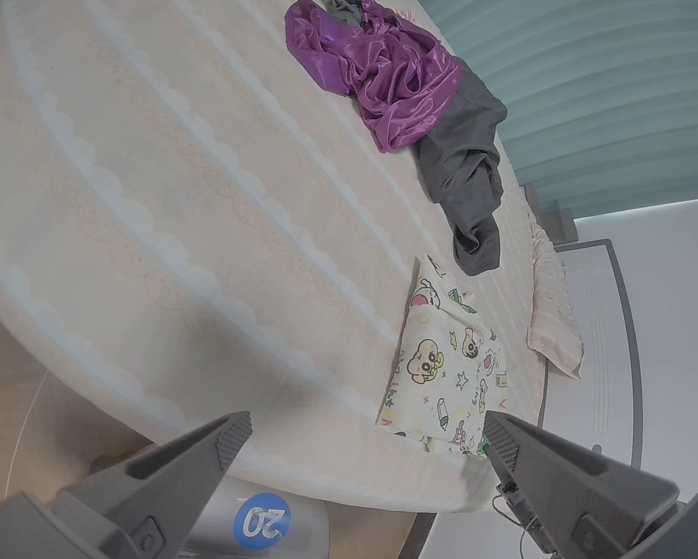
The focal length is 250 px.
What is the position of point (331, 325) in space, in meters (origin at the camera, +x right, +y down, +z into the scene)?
(-0.015, 0.037, 0.201)

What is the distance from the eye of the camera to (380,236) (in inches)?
10.31

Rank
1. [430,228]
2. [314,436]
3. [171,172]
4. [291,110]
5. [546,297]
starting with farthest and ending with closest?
[546,297], [430,228], [291,110], [314,436], [171,172]

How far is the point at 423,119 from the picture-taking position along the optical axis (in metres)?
0.289

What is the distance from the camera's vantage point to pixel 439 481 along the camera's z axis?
0.905ft

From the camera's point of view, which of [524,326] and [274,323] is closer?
[274,323]

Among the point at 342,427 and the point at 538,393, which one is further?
the point at 538,393

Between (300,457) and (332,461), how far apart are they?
3.4 centimetres

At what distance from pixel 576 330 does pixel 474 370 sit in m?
1.020

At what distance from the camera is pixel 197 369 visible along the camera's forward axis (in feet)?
0.432

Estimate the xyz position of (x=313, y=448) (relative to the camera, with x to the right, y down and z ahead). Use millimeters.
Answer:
(-30, 132, 171)

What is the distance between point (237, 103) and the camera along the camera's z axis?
6.81 inches

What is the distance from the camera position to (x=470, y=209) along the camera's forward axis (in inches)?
14.21

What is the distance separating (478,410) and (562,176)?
1759 millimetres

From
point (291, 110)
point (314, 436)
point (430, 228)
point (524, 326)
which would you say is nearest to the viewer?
point (314, 436)

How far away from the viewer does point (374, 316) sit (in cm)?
23.5

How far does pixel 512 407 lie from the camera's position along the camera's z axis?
53.1cm

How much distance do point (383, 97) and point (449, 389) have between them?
0.353m

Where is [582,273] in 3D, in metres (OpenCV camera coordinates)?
(1.287, -0.059, 1.040)

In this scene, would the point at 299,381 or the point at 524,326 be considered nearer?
the point at 299,381

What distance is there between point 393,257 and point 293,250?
0.122m

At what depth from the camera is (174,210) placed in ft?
0.444

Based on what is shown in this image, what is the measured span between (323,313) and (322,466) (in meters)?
0.129
